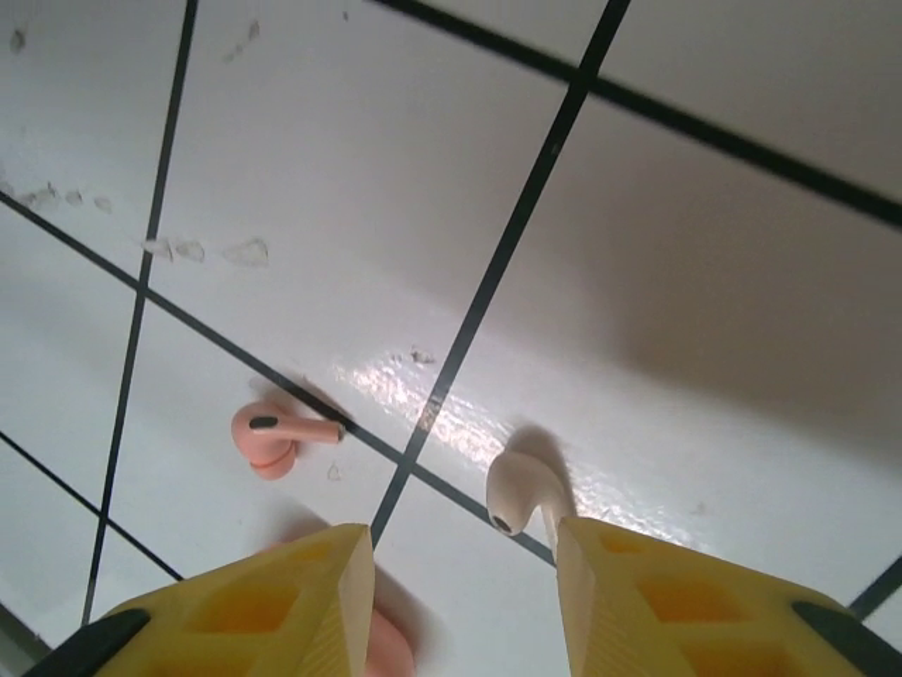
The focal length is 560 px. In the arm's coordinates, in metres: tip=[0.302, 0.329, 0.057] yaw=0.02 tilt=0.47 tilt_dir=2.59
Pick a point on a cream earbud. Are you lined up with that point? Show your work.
Cream earbud: pixel (522, 485)
Where the gripper would land: (529, 457)
Offset right in the image ≈ 0.000 m
Offset up in the image ≈ -0.006 m
Image right, in the arm's axes = (cos(yaw), sin(yaw)) = (cos(0.02), sin(0.02)) = (1.000, 0.020)
Image up, in the arm's axes = (-sin(yaw), cos(yaw)) = (-0.020, 1.000)
Move = offset right × image right + offset up × image up = 0.000 × (1.000, 0.020) + (-0.006) × (-0.020, 1.000) = (0.000, -0.006) m
Goal = tip + move = (0.302, 0.329) + (0.000, -0.006) = (0.302, 0.323) m
Length of the move = √(0.000² + (-0.006)²) = 0.006 m
Lined up (within 0.02 m)? 0.006 < 0.02, so yes
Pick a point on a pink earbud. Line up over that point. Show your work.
Pink earbud: pixel (268, 433)
Where the gripper would land: (529, 457)
Offset right in the image ≈ -0.068 m
Offset up in the image ≈ 0.000 m
Image right, in the arm's axes = (cos(yaw), sin(yaw)) = (cos(0.02), sin(0.02)) = (1.000, 0.020)
Image up, in the arm's axes = (-sin(yaw), cos(yaw)) = (-0.020, 1.000)
Move = offset right × image right + offset up × image up = -0.068 × (1.000, 0.020) + 0.000 × (-0.020, 1.000) = (-0.068, -0.001) m
Goal = tip + move = (0.302, 0.329) + (-0.068, -0.001) = (0.234, 0.328) m
Length of the move = √((-0.068)² + (-0.001)²) = 0.068 m
Already lined up (within 0.02 m)? 0.068 ≥ 0.02, so no
